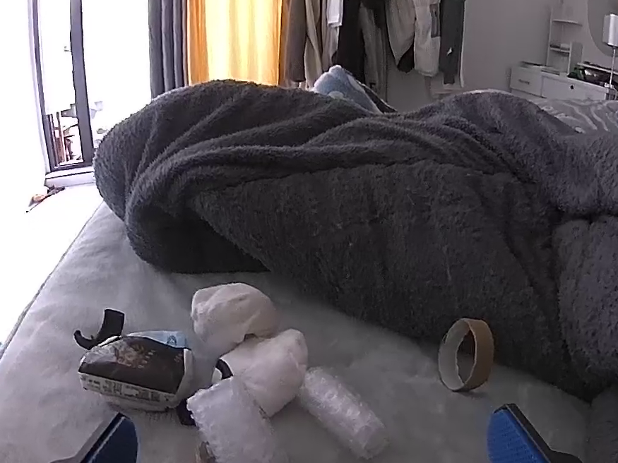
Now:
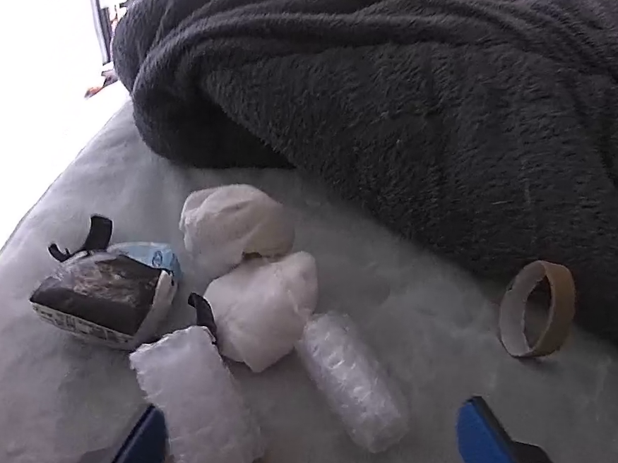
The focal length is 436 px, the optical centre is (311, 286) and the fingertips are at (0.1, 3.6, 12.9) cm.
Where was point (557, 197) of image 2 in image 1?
[471, 272]
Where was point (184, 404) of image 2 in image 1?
[233, 431]
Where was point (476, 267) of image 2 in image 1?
[415, 333]
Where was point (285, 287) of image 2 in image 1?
[288, 351]
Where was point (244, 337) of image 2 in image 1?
[260, 390]
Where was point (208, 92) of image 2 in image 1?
[196, 210]
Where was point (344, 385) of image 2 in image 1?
[340, 410]
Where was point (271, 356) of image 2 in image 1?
[279, 403]
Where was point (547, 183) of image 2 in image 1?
[462, 263]
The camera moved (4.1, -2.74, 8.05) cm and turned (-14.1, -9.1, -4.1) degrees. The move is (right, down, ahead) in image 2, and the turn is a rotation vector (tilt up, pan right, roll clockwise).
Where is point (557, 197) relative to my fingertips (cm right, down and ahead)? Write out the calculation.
In image 1: (471, 272)
Lens distortion: too large to triangulate
Estimated depth ≈ 22.7 cm
Right of the camera ≈ 14.8 cm
Down from the camera ≈ -5.4 cm
From the fingertips = (right, down, depth) − fingertips = (14.8, -5.4, 22.7) − (0.1, 3.6, 12.9) = (14.7, -9.0, 9.8) cm
Between the fingers? no
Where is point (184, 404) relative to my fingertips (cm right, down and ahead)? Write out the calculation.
In image 1: (233, 431)
Lens distortion: small
Without the rotation = (233, 431) rotated by (14.1, 9.1, 4.1) degrees = (300, 314)
Disparity in x = 300 − 184 = 116 px
Pixels from centre = 300 − 311 = -11 px
Depth = (focal length × move right − pixels from centre × move ahead) / disparity = (436 × 4.1 − (-11) × 8.05) / 116 = (1787.6 − (-88.55)) / 116 = 1876.15 / 116 = 16.2 cm
Right of the camera ≈ -5.0 cm
Down from the camera ≈ 4.7 cm
From the fingertips = (right, down, depth) − fingertips = (-5.0, 4.7, 16.2) − (0.1, 3.6, 12.9) = (-5.1, 1.1, 3.3) cm
Between the fingers? no
